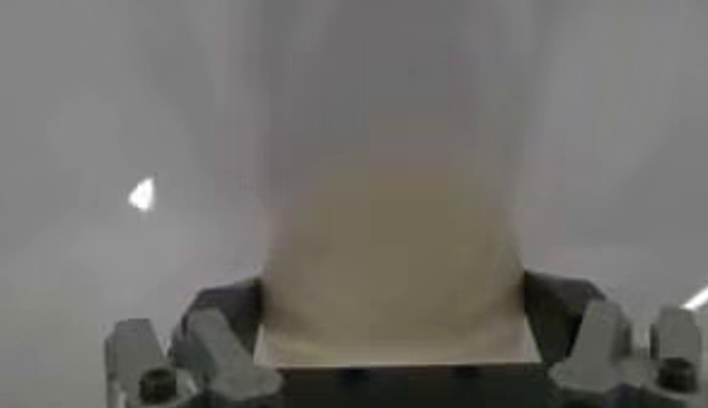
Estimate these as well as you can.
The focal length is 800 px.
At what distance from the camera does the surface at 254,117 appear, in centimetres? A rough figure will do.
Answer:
24 cm
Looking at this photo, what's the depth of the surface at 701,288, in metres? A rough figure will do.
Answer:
0.27 m
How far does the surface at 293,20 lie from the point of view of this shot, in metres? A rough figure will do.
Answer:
0.24 m
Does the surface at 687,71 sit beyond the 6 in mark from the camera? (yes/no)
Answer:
yes
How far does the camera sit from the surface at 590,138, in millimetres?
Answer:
261 mm
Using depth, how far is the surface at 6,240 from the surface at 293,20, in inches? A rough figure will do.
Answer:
4 in
